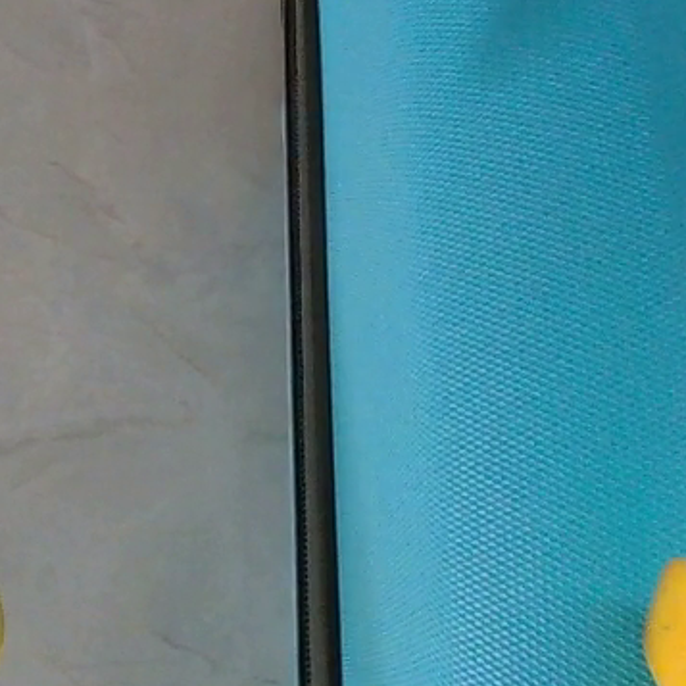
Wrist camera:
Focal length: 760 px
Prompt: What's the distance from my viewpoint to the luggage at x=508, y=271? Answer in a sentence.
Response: From the viewpoint of this photo, the luggage at x=508, y=271 is 12.9 centimetres away.

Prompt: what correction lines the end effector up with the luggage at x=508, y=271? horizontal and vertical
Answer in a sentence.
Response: The end effector points straight at the luggage at x=508, y=271 after shifting 3.1 centimetres right and 2.2 centimetres up.

